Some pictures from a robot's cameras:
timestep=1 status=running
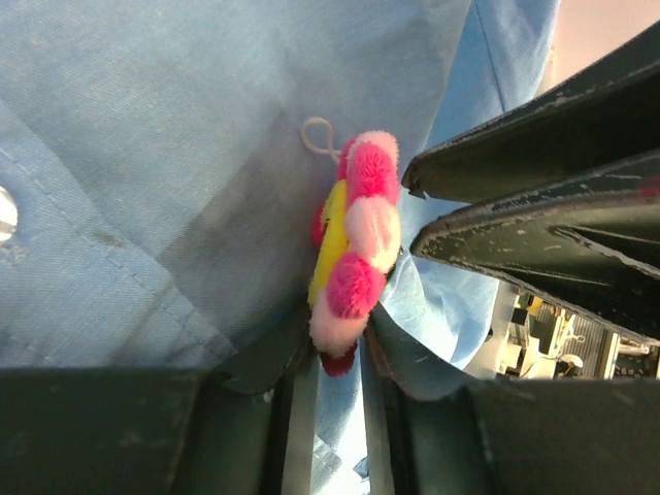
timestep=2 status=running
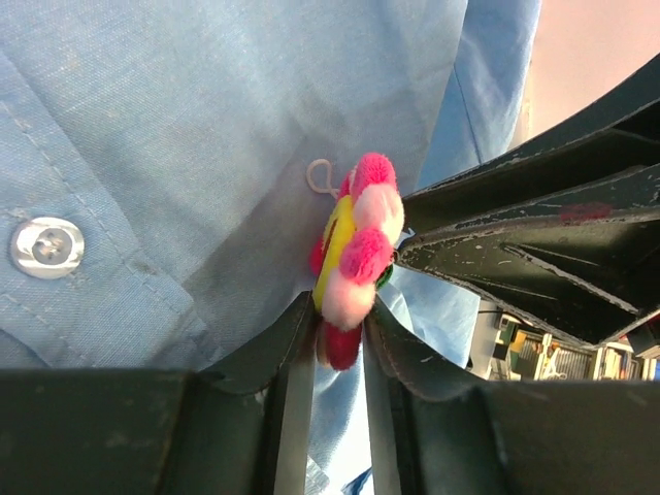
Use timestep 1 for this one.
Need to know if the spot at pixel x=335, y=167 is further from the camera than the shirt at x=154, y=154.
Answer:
Yes.
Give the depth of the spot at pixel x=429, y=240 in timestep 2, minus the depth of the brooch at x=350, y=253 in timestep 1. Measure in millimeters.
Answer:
37
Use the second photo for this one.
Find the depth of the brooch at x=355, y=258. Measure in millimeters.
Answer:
107
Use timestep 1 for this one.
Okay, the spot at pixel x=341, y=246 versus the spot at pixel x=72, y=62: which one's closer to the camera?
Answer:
spot at pixel x=72, y=62
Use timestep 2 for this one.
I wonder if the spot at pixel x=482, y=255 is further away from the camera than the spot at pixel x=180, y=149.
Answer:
Yes.
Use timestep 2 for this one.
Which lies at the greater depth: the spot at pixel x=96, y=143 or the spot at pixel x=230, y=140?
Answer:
spot at pixel x=230, y=140
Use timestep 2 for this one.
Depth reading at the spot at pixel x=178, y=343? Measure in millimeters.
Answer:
100
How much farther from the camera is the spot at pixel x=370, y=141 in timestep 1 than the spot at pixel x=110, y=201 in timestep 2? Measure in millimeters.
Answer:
24
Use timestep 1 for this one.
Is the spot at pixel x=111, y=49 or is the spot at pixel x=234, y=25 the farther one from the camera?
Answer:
spot at pixel x=234, y=25
